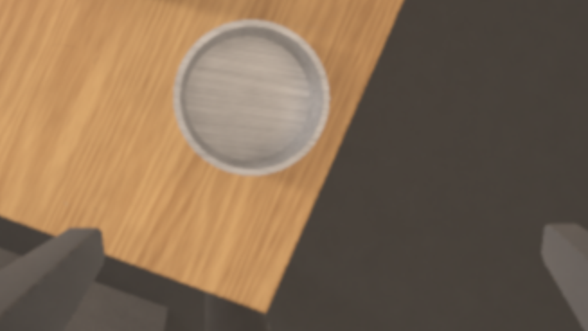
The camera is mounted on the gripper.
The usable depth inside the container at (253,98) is 0.037 m.
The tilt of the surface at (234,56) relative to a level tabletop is 0 deg.
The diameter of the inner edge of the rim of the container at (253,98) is 0.089 m.
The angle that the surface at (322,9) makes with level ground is 0 deg.
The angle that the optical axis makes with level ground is 79 deg.
